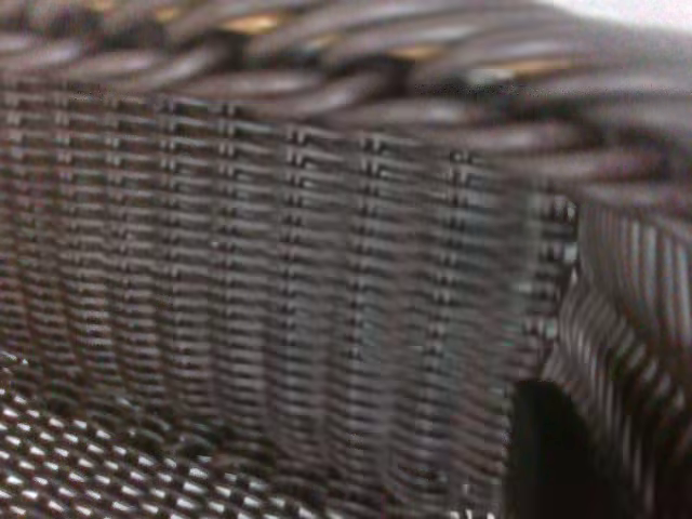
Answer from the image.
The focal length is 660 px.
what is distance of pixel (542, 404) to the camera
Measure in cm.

11.3 cm.

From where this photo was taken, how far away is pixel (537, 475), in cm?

9.3 cm.

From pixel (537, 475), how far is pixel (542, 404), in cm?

2.1 cm.

